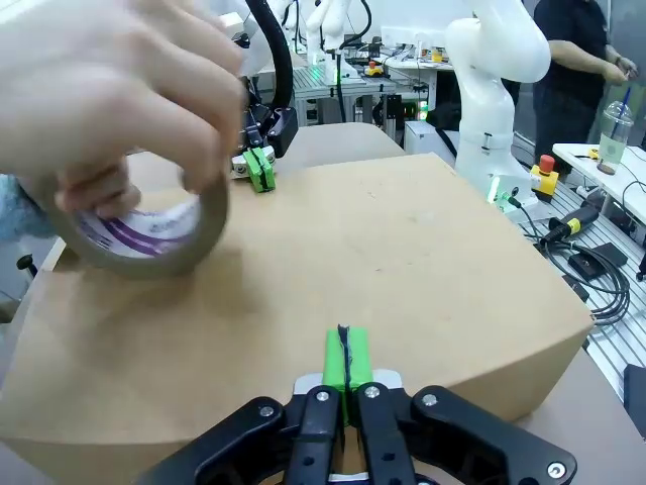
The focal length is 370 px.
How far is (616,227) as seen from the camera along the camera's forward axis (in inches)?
26.29

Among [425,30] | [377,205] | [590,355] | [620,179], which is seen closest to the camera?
[377,205]

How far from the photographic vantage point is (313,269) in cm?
22.5

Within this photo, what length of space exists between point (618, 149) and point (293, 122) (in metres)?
0.877

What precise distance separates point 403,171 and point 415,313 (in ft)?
0.577

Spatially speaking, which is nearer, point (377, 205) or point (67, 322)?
point (67, 322)

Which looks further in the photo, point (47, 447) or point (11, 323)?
point (11, 323)

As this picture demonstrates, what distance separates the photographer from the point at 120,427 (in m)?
0.137

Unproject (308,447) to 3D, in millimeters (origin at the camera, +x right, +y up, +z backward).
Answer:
(-3, -52, -86)

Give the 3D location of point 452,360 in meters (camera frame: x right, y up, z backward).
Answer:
(0.064, -0.055, -0.165)

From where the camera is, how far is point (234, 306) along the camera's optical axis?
0.201m

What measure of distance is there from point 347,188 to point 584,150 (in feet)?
3.213

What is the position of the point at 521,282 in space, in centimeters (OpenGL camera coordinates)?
(12.5, -2.2, -20.4)

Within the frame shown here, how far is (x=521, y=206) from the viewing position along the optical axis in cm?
65.5

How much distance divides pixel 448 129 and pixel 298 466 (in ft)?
7.591

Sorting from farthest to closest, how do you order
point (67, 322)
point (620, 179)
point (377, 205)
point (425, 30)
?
point (425, 30) > point (620, 179) > point (377, 205) > point (67, 322)

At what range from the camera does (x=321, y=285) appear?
0.700ft

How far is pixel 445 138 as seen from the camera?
1.943m

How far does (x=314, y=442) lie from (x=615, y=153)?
102.9 centimetres

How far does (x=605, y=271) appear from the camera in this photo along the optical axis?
21.25 inches

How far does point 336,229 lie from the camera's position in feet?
0.849

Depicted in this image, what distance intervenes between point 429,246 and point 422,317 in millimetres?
65

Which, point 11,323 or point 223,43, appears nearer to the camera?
point 223,43
